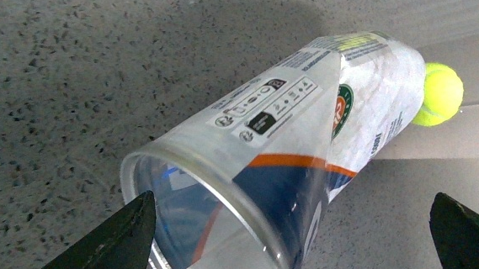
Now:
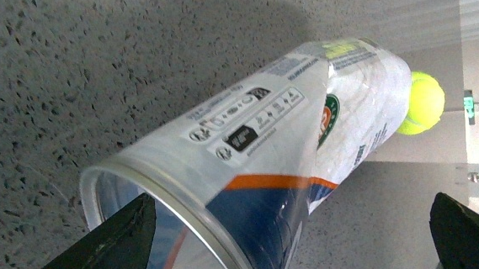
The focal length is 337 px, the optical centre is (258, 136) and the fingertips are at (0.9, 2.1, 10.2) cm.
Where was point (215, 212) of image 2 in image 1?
[241, 184]
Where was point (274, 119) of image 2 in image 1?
[290, 106]
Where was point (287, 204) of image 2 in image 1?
[306, 181]
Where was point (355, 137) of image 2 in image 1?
[371, 126]
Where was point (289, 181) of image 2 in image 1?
[306, 160]
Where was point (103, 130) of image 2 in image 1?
[136, 126]
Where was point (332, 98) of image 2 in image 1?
[345, 88]
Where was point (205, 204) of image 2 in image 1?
[232, 178]
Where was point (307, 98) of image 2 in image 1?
[321, 87]
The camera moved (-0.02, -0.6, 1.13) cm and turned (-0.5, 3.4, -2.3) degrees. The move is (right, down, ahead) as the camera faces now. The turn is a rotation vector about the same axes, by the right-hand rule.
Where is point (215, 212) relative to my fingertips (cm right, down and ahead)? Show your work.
Match in image 1: (241, 184)
Lens distortion: small
With the camera's turn undone = (241, 184) rotated by (0.5, -3.4, 2.3) degrees = (219, 180)
Parallax in y = 180 − 212 = -32 px
Pixels from centre = 180 − 136 = 44 px
Depth = (focal length × move down − pixels from centre × move ahead) ÷ parallax = (337 × (-0.6) − 44 × 1.13) ÷ (-32) = (-202.2 − 49.72) ÷ (-32) = -251.92 ÷ (-32) = 7.9 cm
Right of the camera = (x − centre x) × depth ÷ focal length = (215 − 258) × 7.9 ÷ 337 = -1.0 cm
Down from the camera = (y − centre y) × depth ÷ focal length = (212 − 136) × 7.9 ÷ 337 = 1.8 cm
Offset = (right, down, depth) − fingertips = (-1.0, 1.8, 7.9) − (0.9, 2.1, 10.2) = (-1.9, -0.3, -2.3) cm
Is that point where the fingertips would close? maybe
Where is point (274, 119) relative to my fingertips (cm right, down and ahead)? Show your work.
Match in image 1: (290, 106)
Lens distortion: small
With the camera's turn undone = (290, 106) rotated by (0.5, -3.4, 2.3) degrees = (271, 104)
Parallax in y = 104 − 119 = -15 px
Pixels from centre = 104 − 136 = -32 px
Depth = (focal length × move down − pixels from centre × move ahead) ÷ parallax = (337 × (-0.6) − (-32) × 1.13) ÷ (-15) = (-202.2 − (-36.16)) ÷ (-15) = -166.04 ÷ (-15) = 11.1 cm
Right of the camera = (x − centre x) × depth ÷ focal length = (274 − 258) × 11.1 ÷ 337 = 0.5 cm
Down from the camera = (y − centre y) × depth ÷ focal length = (119 − 136) × 11.1 ÷ 337 = -0.6 cm
Offset = (right, down, depth) − fingertips = (0.5, -0.6, 11.1) − (0.9, 2.1, 10.2) = (-0.4, -2.7, 0.9) cm
Is that point where the fingertips would close? no
